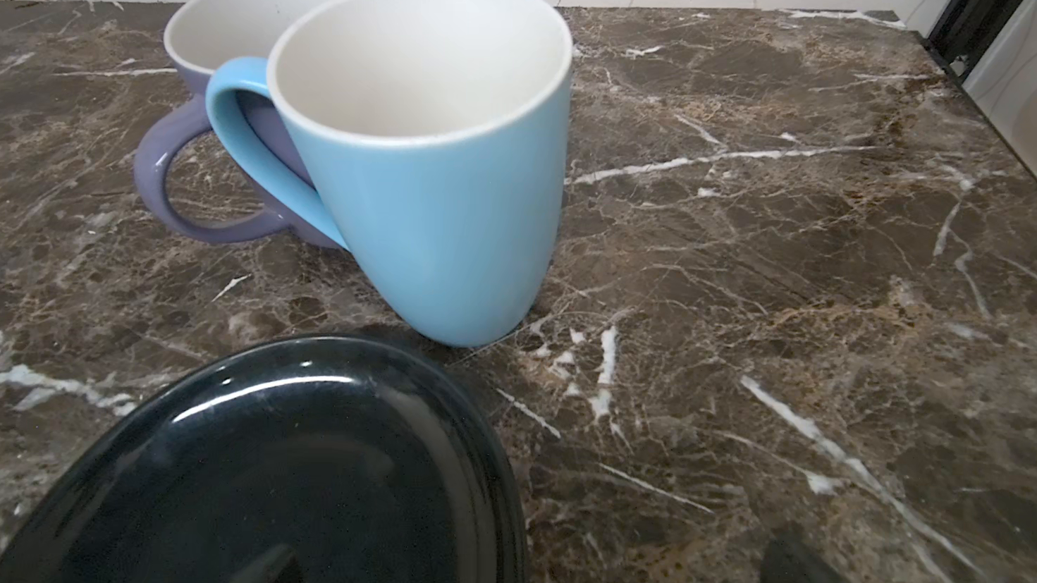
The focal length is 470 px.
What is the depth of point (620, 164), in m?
0.262
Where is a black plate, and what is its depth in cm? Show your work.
Position in the image: (240, 521)
Edge pixels: (20, 528), (524, 528)
Size in pixels = 524 - 20 = 504 px
Physical size ≈ 14.7 cm
Depth = focal length * physical size / size in pixels = 470 * 14.7 / 504 = 13.7 cm
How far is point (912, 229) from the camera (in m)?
0.231
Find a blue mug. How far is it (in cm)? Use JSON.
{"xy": [437, 170], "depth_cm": 11.2}
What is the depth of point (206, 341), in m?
0.200
